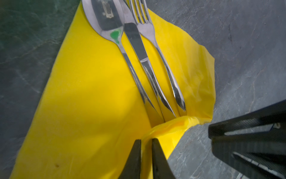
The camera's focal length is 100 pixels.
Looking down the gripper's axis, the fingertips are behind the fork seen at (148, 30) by 7.5 cm.
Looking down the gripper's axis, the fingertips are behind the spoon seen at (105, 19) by 5.4 cm.
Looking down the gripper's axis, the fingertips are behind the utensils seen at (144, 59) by 5.8 cm.
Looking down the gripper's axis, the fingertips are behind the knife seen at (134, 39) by 6.3 cm.
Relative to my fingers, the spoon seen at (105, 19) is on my left.
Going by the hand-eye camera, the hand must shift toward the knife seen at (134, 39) up.
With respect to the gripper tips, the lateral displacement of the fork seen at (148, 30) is 0.6 cm to the right.
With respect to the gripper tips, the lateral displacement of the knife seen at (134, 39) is 1.0 cm to the left.
